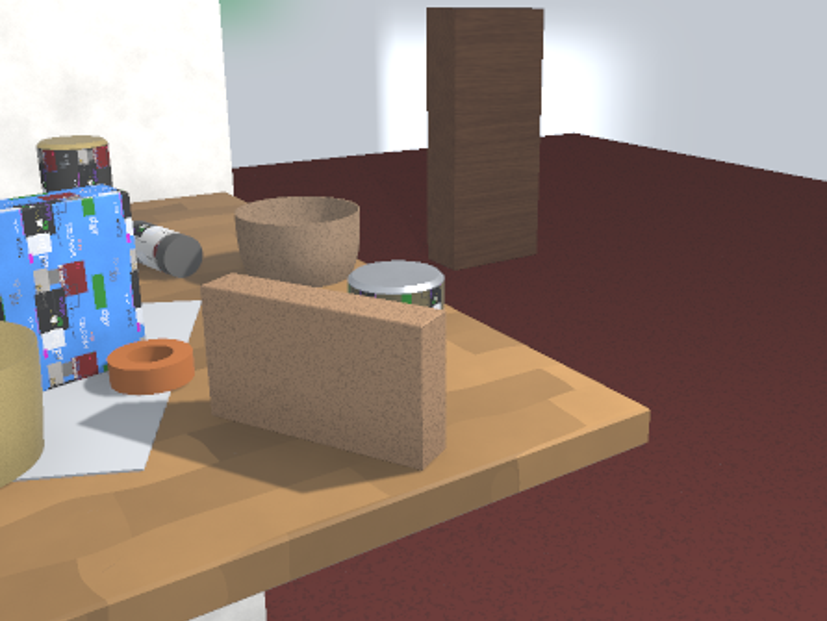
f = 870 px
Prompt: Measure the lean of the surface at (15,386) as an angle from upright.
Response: 2 degrees

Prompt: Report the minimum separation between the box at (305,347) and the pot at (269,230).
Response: 22.6 cm

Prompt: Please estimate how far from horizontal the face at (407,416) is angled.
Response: 90 degrees

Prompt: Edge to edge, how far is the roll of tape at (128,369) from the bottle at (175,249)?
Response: 20.5 cm

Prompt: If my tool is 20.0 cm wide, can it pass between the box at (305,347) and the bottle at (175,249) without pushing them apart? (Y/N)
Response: Y

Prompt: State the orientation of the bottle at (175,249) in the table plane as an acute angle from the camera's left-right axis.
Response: 45 degrees

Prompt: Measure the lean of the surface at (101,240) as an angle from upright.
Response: 0 degrees

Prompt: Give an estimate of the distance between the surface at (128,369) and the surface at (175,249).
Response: 26.8 cm

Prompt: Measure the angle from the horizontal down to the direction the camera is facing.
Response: 20 degrees

